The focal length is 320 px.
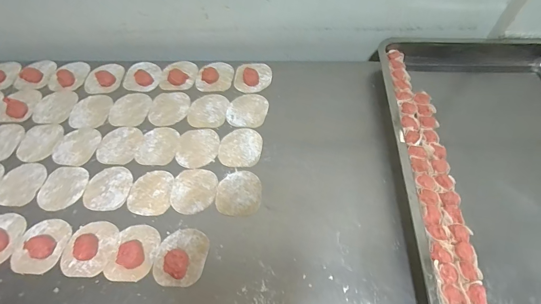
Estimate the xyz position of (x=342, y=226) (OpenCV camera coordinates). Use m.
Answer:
(0.116, 0.120, 0.508)

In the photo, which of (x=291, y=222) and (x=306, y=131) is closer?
(x=291, y=222)

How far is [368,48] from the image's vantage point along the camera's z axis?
28.50 inches

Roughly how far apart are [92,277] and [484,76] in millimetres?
914

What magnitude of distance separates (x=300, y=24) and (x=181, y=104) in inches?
11.90

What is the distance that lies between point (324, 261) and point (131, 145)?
40.9 cm

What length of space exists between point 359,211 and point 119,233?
39.5 cm

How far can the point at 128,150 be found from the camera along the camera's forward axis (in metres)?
0.60

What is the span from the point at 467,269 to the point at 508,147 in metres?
0.35

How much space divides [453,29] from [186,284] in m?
0.73

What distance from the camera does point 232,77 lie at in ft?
2.23

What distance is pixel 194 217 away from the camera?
0.53m

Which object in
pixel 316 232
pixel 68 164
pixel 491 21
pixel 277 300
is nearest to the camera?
pixel 277 300

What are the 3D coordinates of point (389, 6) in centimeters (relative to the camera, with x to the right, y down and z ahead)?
(25.2, -30.9, 66.9)

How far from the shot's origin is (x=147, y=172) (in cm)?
57.0

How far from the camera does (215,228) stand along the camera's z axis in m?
0.51

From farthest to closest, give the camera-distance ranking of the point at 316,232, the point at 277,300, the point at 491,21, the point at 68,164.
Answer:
1. the point at 491,21
2. the point at 68,164
3. the point at 316,232
4. the point at 277,300

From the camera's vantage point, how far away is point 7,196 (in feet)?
1.84

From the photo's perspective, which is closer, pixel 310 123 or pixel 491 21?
pixel 310 123

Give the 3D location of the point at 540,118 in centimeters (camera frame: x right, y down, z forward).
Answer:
(55.7, -6.9, 65.4)

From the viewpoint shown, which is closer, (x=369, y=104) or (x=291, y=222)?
(x=291, y=222)

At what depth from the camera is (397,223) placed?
510 millimetres

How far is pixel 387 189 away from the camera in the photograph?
1.771 feet
